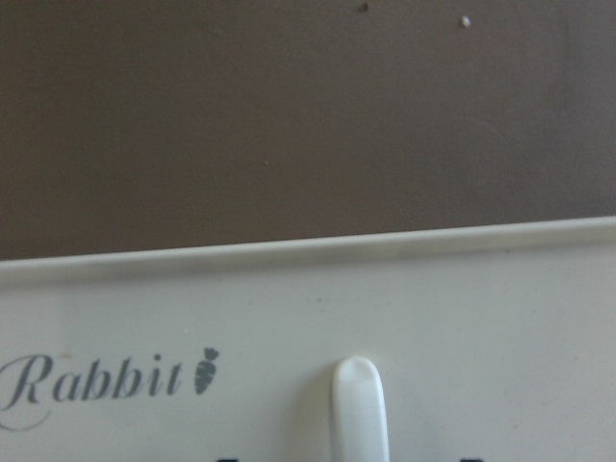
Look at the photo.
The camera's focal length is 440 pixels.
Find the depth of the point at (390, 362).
It's roughly 161 mm from the lens.
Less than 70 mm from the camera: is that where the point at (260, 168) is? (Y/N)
N
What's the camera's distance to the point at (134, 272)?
163 mm or so.
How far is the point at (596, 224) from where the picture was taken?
157 mm, roughly.
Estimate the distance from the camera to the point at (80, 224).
It's 165 mm away.
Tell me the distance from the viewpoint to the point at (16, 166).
I'd say 165 mm.
